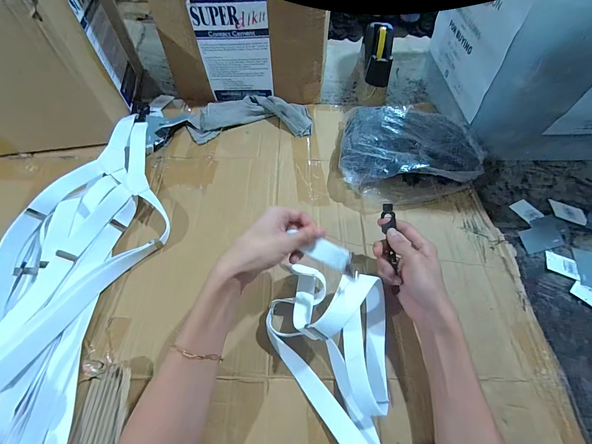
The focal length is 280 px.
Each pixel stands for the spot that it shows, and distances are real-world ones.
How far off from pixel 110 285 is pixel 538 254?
0.681 m

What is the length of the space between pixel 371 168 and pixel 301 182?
0.127 metres

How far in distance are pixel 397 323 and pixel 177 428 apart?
0.287 meters

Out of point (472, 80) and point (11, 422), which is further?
point (472, 80)

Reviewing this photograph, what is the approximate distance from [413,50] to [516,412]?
0.897m

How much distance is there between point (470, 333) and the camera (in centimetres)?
38.9

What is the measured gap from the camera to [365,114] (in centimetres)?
53.9

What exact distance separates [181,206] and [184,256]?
3.88 inches

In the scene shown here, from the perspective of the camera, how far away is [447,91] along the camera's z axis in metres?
0.613

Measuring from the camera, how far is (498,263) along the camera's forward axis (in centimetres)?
43.7

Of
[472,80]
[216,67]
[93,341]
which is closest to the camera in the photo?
[93,341]

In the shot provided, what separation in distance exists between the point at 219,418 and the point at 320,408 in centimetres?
12.1

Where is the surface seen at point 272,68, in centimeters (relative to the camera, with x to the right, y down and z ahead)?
(-5.1, -32.4, 58.9)

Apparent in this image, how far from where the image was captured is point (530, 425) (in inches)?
13.02

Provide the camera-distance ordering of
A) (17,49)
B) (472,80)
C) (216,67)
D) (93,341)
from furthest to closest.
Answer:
(216,67) → (472,80) → (17,49) → (93,341)

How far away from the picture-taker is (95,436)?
1.063ft

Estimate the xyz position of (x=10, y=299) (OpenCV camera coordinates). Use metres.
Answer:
(-0.398, 0.108, 0.388)

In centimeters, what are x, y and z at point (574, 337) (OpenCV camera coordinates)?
(39.5, 16.4, 39.6)

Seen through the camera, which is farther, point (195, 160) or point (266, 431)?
point (195, 160)

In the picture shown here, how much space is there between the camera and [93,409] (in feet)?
1.101

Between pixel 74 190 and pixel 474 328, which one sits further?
pixel 74 190

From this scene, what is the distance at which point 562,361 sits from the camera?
0.372 m

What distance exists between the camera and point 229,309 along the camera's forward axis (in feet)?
1.008
